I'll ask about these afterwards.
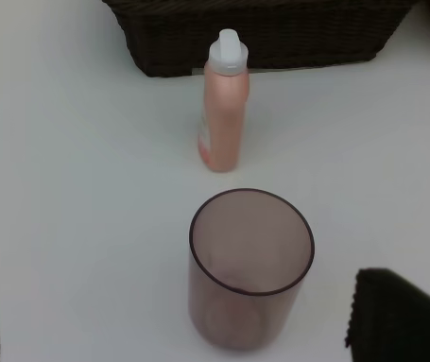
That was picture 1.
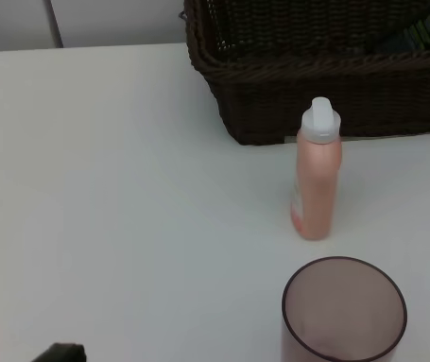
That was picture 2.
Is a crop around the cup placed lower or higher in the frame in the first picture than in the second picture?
higher
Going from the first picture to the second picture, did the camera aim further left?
yes
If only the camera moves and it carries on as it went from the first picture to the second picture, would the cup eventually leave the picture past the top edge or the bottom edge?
the bottom edge
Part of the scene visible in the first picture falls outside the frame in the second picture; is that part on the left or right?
right
